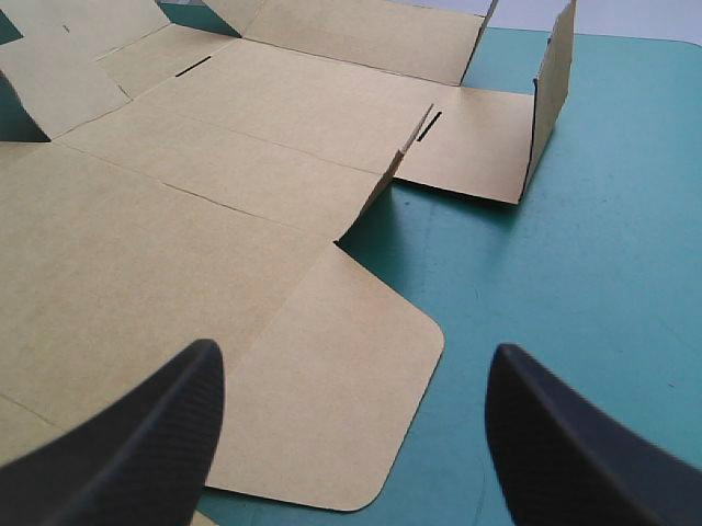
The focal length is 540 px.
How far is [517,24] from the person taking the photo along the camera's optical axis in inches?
27.60

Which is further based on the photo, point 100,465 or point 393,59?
point 393,59

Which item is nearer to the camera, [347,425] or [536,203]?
[347,425]

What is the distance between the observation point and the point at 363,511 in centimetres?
25.4

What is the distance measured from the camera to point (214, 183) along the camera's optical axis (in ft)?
1.430

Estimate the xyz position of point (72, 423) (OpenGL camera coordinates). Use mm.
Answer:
(-142, -96, -281)

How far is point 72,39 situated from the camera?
1.715 ft

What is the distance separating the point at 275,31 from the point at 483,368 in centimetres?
48.5

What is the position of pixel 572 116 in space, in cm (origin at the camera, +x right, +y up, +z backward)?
(21.7, 11.8, -53.1)

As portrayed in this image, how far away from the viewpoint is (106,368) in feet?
1.003

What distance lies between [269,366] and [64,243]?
0.181 meters

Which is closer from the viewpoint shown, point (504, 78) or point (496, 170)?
point (496, 170)

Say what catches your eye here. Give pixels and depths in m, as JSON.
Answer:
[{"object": "box", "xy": [219, 198], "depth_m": 0.422}]

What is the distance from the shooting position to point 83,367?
306 mm

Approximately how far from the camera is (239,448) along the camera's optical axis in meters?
0.273

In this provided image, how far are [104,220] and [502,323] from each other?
28.8cm

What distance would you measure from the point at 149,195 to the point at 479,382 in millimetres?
280

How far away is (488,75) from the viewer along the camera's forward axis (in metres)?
0.592
